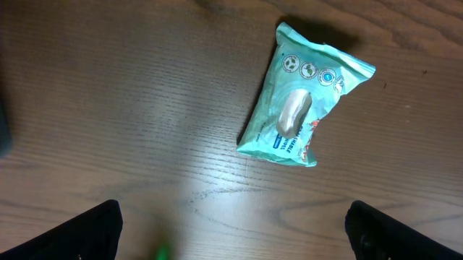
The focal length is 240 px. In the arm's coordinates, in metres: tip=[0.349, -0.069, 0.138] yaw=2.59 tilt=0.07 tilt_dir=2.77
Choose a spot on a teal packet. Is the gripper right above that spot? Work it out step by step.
Teal packet: at (315, 73)
Where the gripper would land: (222, 99)
Offset right in the image ≈ 0.073 m
Offset up in the image ≈ 0.033 m
Image right, in the arm's axes = (cos(yaw), sin(yaw)) = (cos(2.59), sin(2.59)) = (-0.852, 0.524)
Image up, in the arm's axes = (-sin(yaw), cos(yaw)) = (-0.524, -0.852)
Move = offset right * image right + offset up * image up = 0.073 * (-0.852, 0.524) + 0.033 * (-0.524, -0.852) = (-0.079, 0.010) m
Goal = tip + move = (0.349, -0.069) + (-0.079, 0.010) = (0.270, -0.059) m
Distance to move = sqrt((-0.079)^2 + 0.010^2) = 0.080 m
Lined up (within 0.02 m)? 0.080 >= 0.02, so no
